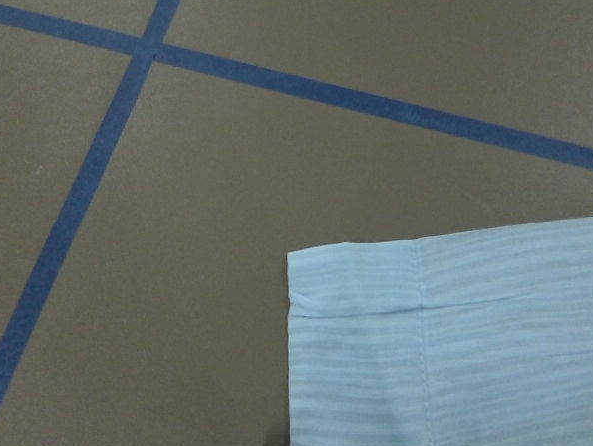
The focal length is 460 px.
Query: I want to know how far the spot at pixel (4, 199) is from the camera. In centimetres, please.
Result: 18.7 cm
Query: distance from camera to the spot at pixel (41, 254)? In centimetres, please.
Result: 17.9 cm
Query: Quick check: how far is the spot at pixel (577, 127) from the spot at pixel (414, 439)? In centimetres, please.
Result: 14.3 cm
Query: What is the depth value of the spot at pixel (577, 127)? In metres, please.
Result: 0.194 m
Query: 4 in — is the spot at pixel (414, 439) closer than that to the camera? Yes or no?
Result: no
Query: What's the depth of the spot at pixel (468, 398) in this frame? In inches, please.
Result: 6.4 in
